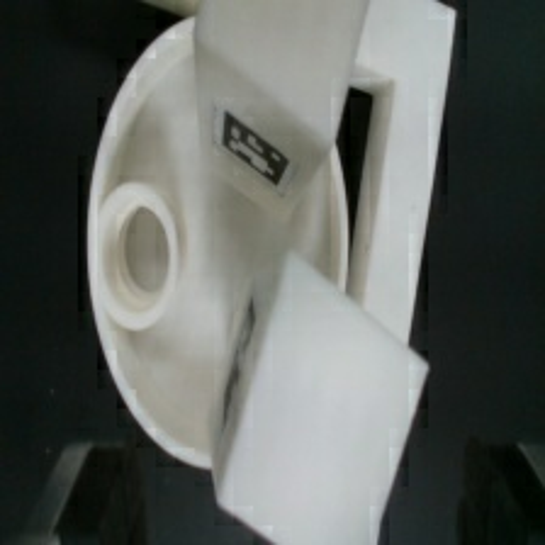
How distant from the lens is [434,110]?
15.1 cm

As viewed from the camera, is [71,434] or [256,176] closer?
[256,176]

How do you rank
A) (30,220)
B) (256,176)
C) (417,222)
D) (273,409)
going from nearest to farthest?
1. (273,409)
2. (256,176)
3. (417,222)
4. (30,220)

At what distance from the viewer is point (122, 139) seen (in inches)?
6.11

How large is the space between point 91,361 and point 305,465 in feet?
0.441

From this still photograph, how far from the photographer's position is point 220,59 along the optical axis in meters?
0.088

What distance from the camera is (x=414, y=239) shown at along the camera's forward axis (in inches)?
6.09

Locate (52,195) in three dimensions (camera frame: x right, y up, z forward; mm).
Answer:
(-101, 18, 174)

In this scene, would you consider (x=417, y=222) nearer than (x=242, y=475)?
No

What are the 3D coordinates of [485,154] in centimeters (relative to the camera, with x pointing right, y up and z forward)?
(10.0, 3.0, 18.4)

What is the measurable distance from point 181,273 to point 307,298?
0.104 m

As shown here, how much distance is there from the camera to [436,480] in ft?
0.642

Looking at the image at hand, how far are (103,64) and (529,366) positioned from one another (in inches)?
8.64

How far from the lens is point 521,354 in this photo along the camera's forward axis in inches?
7.60

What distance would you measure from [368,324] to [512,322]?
14.5cm

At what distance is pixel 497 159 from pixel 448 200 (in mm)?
26

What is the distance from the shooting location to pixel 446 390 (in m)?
0.192

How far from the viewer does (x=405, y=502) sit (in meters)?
0.196

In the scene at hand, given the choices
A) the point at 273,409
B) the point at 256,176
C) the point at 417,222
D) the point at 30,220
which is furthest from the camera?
the point at 30,220

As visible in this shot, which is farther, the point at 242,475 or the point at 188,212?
the point at 188,212

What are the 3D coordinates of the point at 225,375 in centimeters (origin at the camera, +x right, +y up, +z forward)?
(-1.8, -2.1, 13.6)

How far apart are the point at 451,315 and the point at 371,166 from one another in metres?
0.063

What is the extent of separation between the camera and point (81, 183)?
0.175 m
